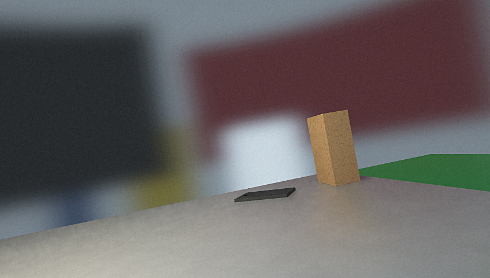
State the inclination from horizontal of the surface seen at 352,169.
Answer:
90°
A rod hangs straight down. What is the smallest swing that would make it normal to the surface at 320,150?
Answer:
90°
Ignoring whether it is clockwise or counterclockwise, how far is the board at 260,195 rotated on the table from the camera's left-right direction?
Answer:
23°
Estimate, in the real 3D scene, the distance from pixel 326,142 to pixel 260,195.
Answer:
27.4 cm
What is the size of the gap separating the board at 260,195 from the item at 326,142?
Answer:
10.8 cm
